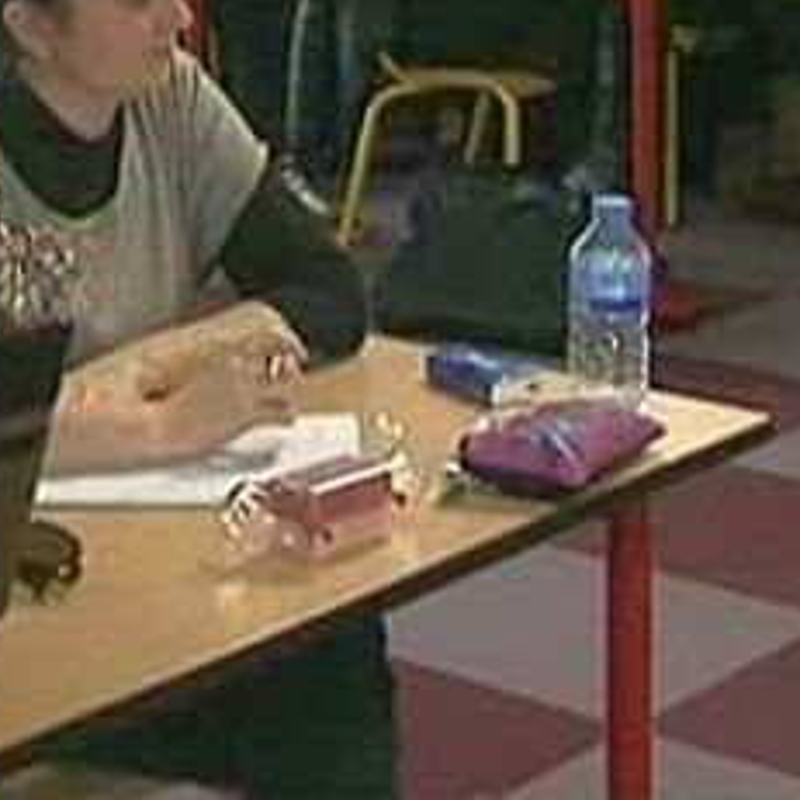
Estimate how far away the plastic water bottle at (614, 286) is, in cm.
270.5
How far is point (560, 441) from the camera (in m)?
2.217
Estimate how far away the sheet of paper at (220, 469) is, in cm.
227.5
